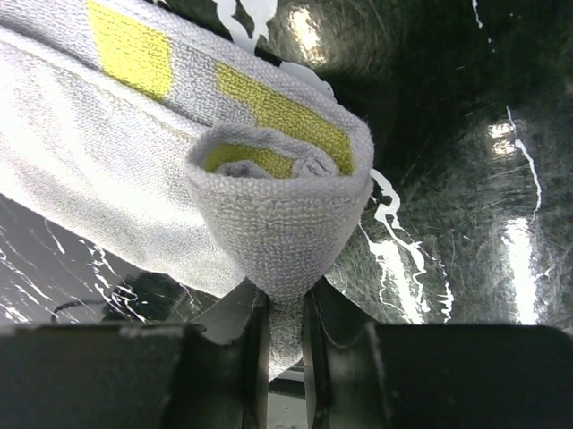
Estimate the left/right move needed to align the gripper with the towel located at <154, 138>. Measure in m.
0.051 m to the left
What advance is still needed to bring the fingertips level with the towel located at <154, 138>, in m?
0.030 m
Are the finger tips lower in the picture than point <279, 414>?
no
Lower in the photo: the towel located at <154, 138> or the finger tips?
the finger tips
